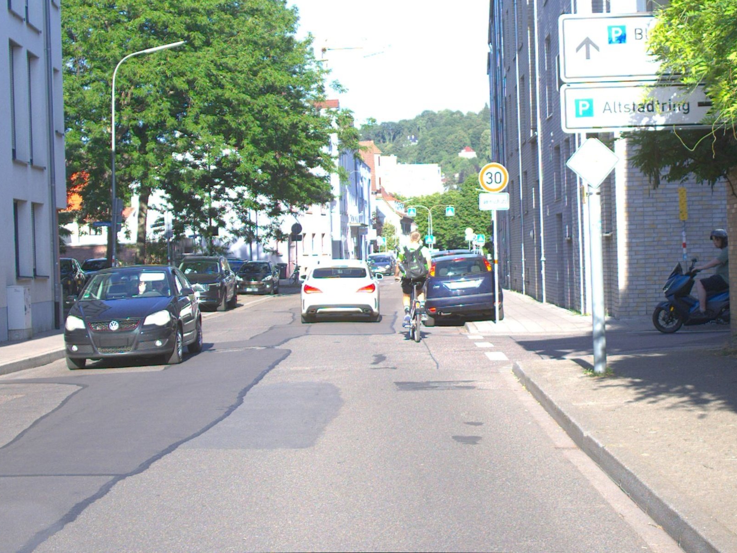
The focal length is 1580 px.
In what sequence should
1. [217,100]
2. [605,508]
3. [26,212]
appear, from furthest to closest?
[217,100] > [26,212] > [605,508]

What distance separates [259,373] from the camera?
2031cm

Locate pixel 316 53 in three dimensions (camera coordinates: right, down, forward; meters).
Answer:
(-2.12, -8.97, 63.81)

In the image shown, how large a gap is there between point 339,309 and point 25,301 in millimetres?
7327

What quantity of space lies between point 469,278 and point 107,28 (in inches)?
1071

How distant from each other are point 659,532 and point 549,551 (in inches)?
38.2

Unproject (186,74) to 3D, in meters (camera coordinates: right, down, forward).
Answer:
(-6.40, -7.03, 55.41)

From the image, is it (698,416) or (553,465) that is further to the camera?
(698,416)

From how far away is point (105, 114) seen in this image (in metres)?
55.4

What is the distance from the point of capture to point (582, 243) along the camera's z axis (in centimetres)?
3620

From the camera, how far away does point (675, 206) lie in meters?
29.7

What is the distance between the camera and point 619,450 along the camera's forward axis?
11.5 meters

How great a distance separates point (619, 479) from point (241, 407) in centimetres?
619

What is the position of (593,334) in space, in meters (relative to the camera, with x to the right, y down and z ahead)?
(3.79, 0.98, 26.58)

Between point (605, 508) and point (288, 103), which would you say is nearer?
point (605, 508)

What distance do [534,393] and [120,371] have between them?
7.88m

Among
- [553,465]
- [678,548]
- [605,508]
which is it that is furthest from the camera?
[553,465]

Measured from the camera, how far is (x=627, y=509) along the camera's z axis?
9859mm

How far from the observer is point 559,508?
32.5 ft

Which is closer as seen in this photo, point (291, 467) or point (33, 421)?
point (291, 467)

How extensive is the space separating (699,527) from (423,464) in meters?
3.87

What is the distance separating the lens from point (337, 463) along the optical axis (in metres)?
12.2

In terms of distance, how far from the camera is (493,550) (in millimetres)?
8499
